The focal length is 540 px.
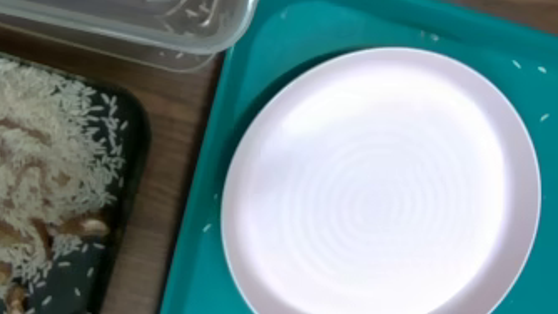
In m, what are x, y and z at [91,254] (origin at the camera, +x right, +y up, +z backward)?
(-0.108, -0.056, -0.309)

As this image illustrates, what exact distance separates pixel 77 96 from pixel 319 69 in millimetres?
132

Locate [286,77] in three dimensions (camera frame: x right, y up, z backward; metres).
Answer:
(0.004, 0.045, -0.306)

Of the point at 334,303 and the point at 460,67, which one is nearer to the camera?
the point at 460,67

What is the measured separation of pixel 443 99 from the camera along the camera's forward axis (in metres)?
0.310

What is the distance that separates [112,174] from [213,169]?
2.21 inches

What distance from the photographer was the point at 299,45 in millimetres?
304

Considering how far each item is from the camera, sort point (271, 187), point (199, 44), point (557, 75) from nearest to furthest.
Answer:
point (199, 44)
point (271, 187)
point (557, 75)

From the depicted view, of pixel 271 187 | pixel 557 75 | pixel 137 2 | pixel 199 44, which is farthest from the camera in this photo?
pixel 557 75

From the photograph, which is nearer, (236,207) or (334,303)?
(236,207)

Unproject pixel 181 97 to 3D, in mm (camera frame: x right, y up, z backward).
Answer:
(-55, 33, -303)

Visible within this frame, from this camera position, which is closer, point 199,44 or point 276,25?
point 199,44

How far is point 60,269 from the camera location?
308mm

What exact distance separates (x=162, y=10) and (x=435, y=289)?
0.231 meters

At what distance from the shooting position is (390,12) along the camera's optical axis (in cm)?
30.5

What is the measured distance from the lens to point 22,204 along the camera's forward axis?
11.33 inches

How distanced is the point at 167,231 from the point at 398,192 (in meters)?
0.137

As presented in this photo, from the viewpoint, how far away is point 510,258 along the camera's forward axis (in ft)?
1.088

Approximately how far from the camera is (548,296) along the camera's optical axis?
0.359 m

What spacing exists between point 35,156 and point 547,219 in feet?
1.011

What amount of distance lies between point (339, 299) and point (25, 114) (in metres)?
0.209

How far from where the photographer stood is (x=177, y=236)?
31.8 centimetres

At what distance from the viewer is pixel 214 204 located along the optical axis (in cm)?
31.2
